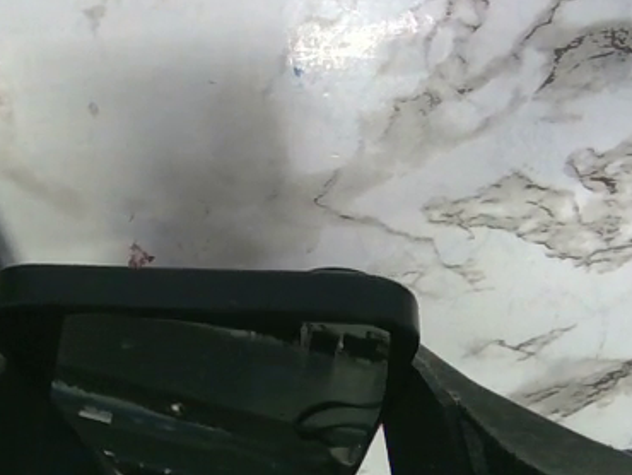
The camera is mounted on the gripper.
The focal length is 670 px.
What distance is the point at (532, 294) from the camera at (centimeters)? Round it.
22 cm

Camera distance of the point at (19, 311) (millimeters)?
99 mm

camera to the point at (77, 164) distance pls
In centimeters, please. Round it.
16 cm

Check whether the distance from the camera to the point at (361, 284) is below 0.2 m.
yep

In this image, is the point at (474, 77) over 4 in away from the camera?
yep

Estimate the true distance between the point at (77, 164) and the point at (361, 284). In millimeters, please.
91 mm

